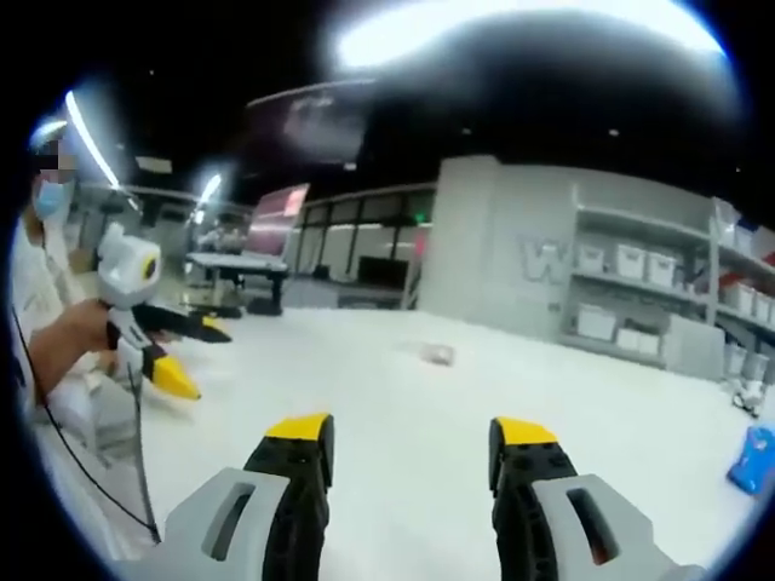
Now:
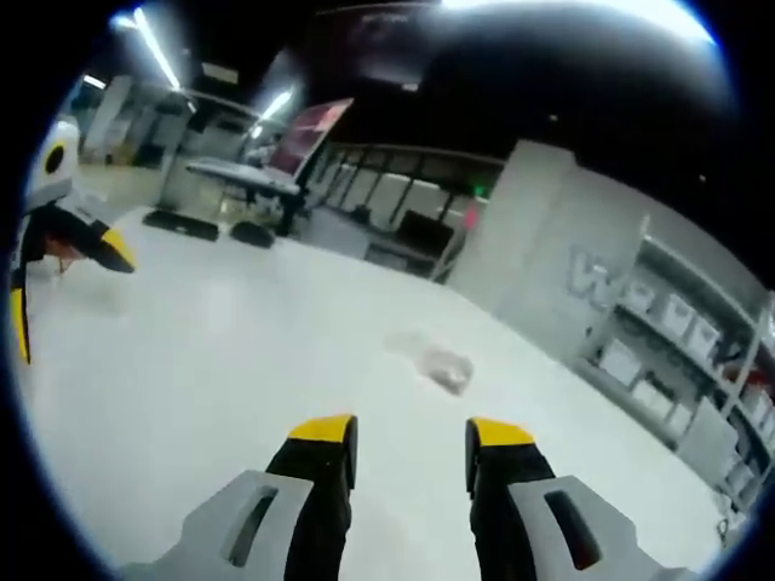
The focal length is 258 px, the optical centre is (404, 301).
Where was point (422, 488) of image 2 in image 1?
[445, 403]
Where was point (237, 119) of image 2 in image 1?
[178, 207]
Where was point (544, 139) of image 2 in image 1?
[464, 152]
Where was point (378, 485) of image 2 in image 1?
[422, 405]
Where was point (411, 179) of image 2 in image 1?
[355, 226]
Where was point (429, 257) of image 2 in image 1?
[393, 292]
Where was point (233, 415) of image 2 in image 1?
[333, 394]
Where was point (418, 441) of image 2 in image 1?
[434, 387]
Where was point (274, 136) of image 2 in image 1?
[219, 218]
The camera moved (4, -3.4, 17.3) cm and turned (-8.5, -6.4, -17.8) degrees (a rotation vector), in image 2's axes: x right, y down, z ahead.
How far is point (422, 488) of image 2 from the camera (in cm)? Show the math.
In image 1: (445, 403)
Lens distortion: too large to triangulate
Estimated depth ≈ 15.1 cm
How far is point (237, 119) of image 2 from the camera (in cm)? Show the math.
In image 1: (178, 207)
Lens distortion: too large to triangulate
Estimated depth ≈ 313.3 cm
